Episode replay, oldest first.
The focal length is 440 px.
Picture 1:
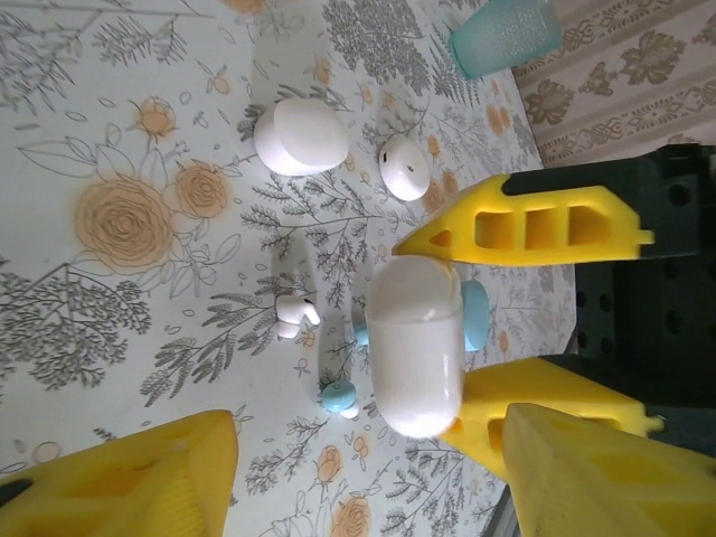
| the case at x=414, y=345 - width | 23 millimetres |
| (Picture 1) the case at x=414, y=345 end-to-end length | 43 millimetres |
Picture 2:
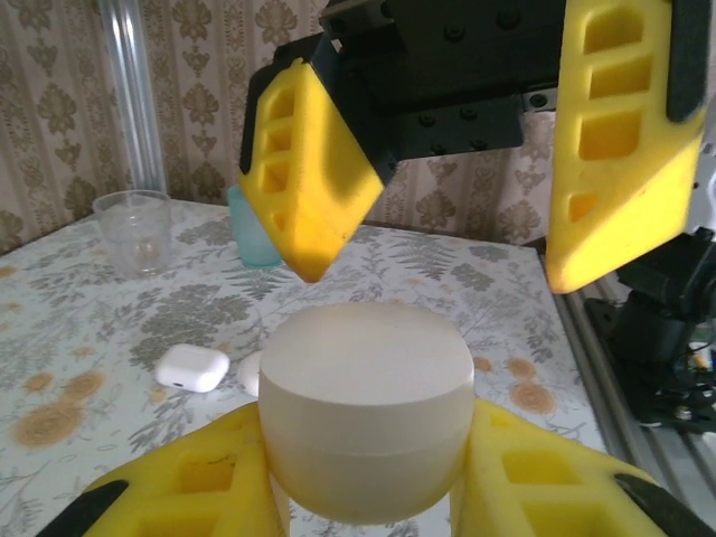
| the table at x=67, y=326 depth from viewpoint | 441 millimetres |
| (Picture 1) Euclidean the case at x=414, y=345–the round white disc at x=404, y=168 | 243 millimetres |
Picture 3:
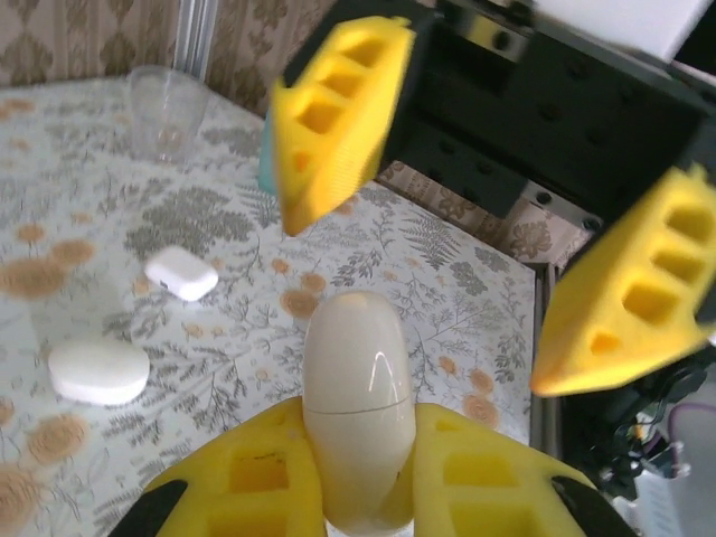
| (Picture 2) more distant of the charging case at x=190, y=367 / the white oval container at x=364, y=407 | the charging case |
